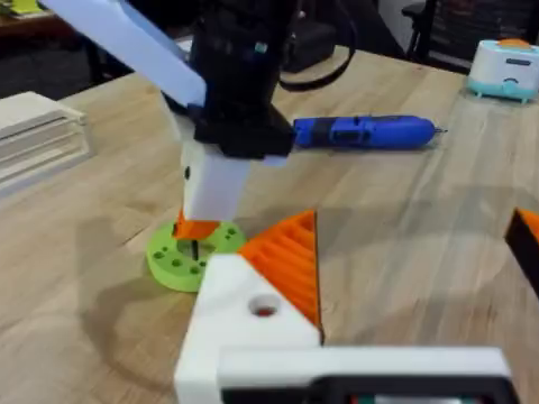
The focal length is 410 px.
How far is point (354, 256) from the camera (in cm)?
40.9
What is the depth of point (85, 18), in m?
0.19
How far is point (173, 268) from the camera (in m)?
0.35
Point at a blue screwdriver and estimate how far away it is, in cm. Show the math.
Position in the image: (393, 132)
Opposite edges: (367, 116), (367, 147)
Apparent size = 147 − 116 = 31 px
Actual size ≈ 4.3 cm
Depth = focal length × actual size / apparent size = 410 × 4.3 / 31 = 56.9 cm
